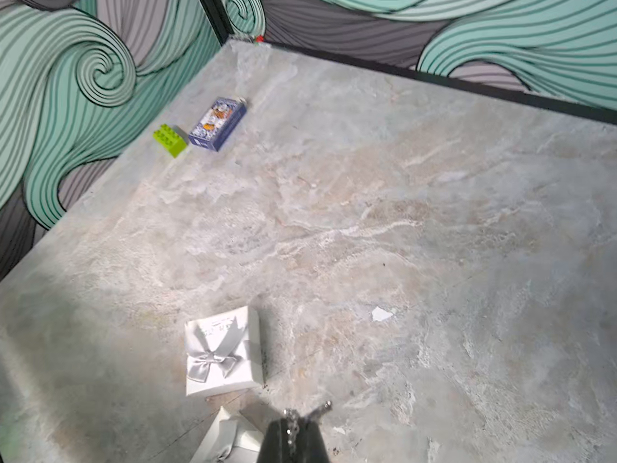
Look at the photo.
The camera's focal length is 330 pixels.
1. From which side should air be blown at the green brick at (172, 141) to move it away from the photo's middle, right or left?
Right
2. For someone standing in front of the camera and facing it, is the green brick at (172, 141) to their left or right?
Right
